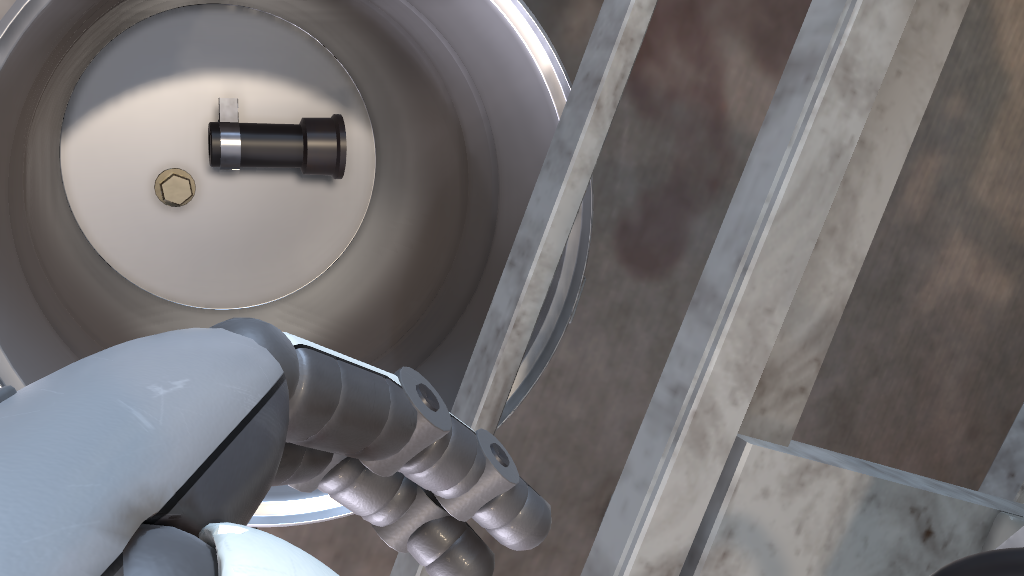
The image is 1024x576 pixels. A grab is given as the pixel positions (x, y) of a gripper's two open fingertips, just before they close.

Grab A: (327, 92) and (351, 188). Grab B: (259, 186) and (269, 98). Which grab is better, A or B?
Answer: B

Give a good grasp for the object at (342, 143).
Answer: [[270, 181], [274, 105]]

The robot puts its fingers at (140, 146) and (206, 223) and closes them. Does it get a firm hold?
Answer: Yes

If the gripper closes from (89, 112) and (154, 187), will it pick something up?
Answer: No

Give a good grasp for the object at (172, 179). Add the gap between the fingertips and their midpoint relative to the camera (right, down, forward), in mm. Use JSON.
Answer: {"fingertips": [[154, 145], [193, 226]], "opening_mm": 58, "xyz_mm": [-222, -67, 609]}

